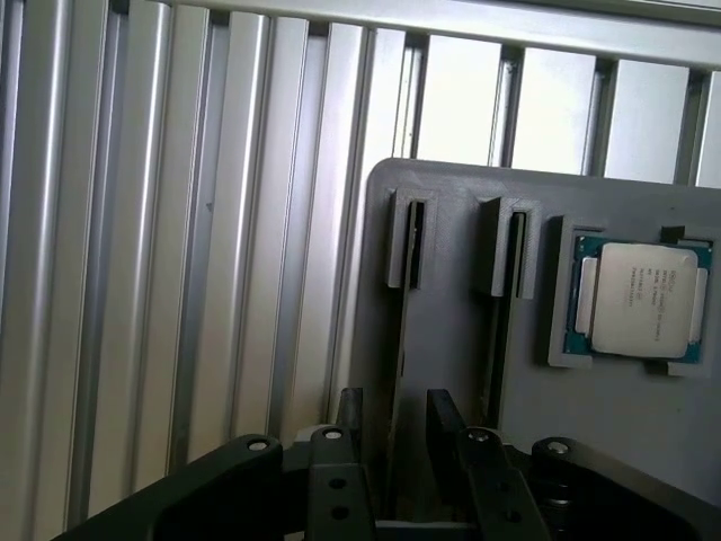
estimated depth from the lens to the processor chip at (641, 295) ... 165 millimetres.
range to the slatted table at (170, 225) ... 182 millimetres.
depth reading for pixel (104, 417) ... 183 millimetres.
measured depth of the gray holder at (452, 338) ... 178 millimetres.
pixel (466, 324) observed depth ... 178 millimetres.
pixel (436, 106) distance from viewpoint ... 181 millimetres.
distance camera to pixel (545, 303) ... 175 millimetres.
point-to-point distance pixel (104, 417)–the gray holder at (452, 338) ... 148 millimetres.
